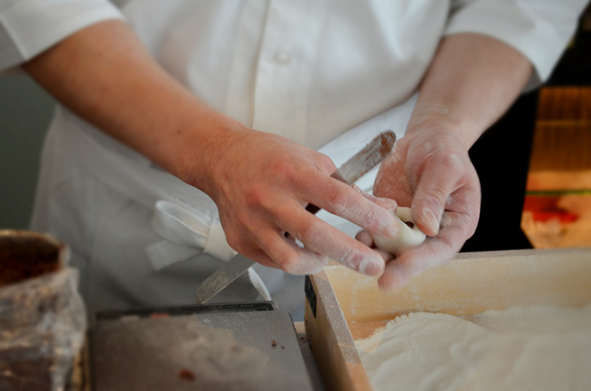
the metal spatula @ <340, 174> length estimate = 21.0 cm
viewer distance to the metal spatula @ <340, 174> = 51.2 cm
